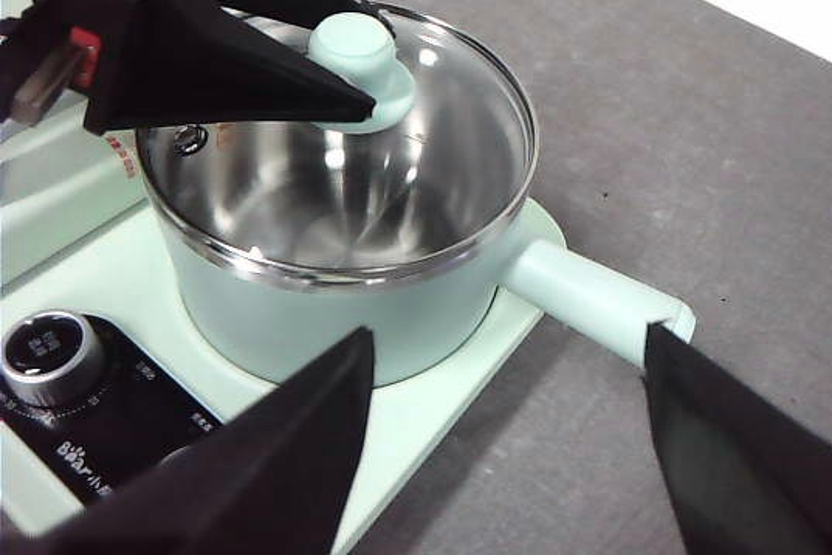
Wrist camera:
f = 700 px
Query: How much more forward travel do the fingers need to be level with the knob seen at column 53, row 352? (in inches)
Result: Still 4.9 in.
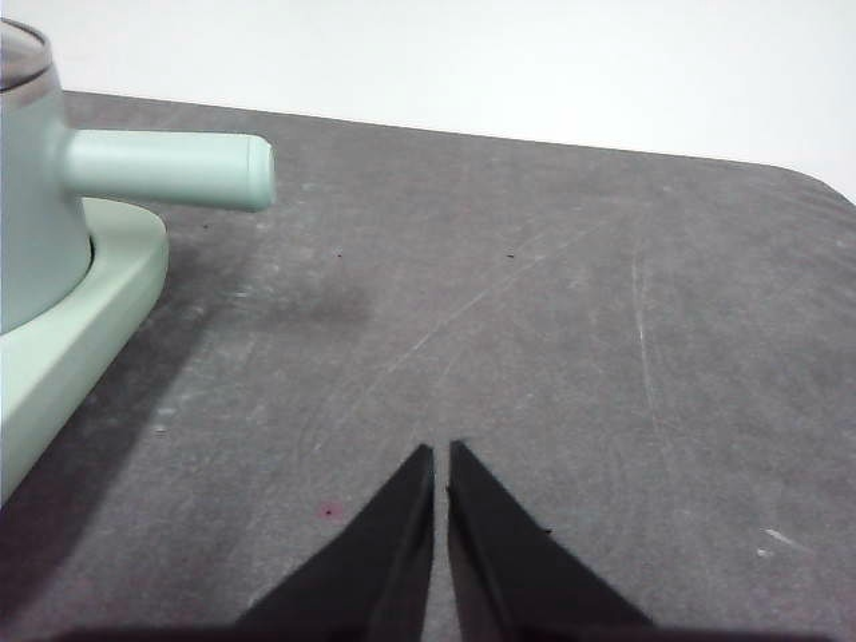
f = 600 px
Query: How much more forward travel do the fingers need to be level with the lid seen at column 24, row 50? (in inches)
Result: Still 6.5 in.
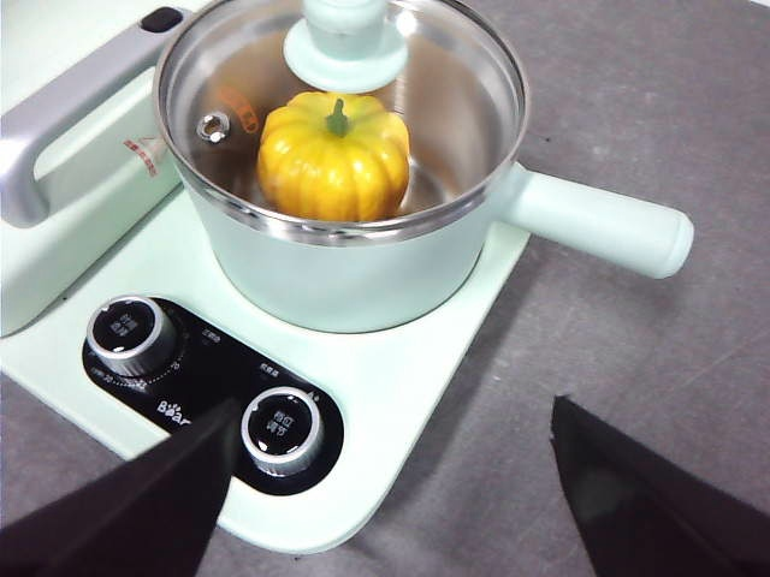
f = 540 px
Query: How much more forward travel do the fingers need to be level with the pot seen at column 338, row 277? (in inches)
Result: Still 4.3 in.
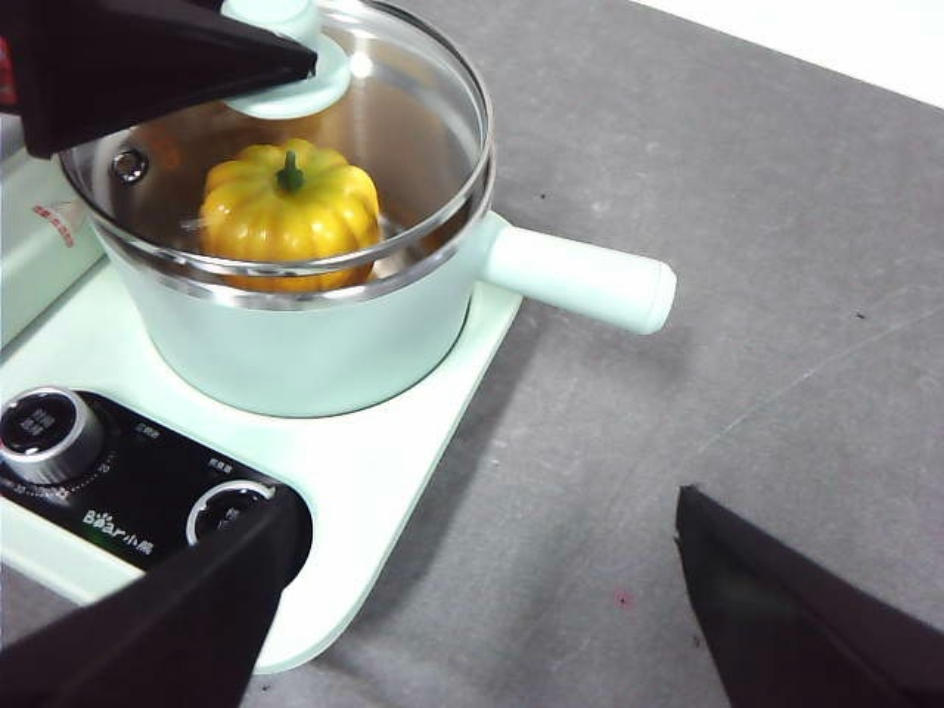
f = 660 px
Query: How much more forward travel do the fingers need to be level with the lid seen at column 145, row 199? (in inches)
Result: Still 6.5 in.
